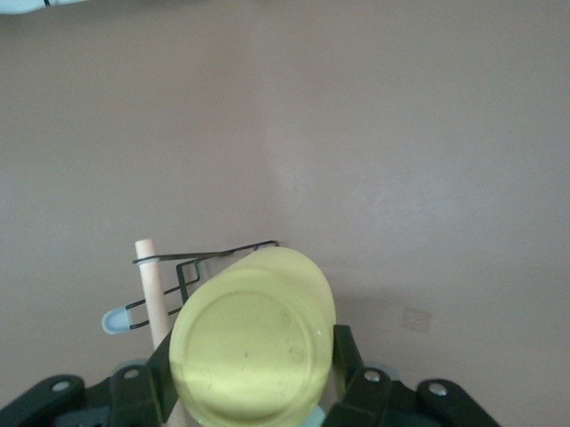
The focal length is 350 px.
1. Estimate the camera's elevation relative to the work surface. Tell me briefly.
It's 403 millimetres up.
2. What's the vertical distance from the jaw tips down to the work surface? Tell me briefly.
The tips are 241 millimetres up.
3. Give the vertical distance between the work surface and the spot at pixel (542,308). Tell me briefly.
Its height is 0 millimetres.
